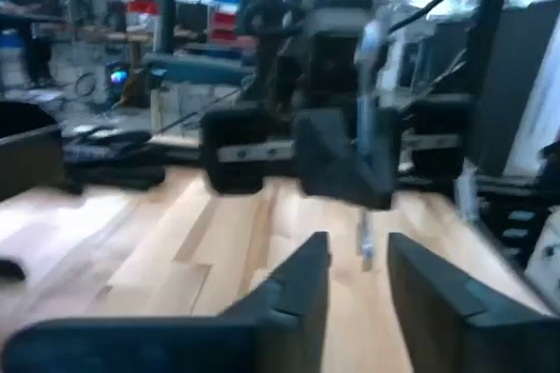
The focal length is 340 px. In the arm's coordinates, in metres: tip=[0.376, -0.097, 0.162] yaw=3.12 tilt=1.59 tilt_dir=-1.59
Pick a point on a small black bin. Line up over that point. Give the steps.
Small black bin: pixel (27, 150)
Going straight down, the gripper lands: below the picture
Gap right in the picture ≈ -0.210 m
Gap up in the picture ≈ 0.124 m
Picture right, in the arm's axes = (cos(yaw), sin(yaw)) = (cos(3.12), sin(3.12)) = (-1.000, 0.022)
Picture up, in the arm's axes = (-sin(yaw), cos(yaw)) = (-0.022, -1.000)
Move = gap right * picture right + gap up * picture up = -0.210 * (-1.000, 0.022) + 0.124 * (-0.022, -1.000) = (0.207, -0.129) m
Goal = tip + move = (0.376, -0.097) + (0.207, -0.129) = (0.583, -0.226) m
Length of the move = sqrt(0.207^2 + (-0.129)^2) = 0.244 m
Already lined up (within 0.02 m)? 0.244 >= 0.02, so no
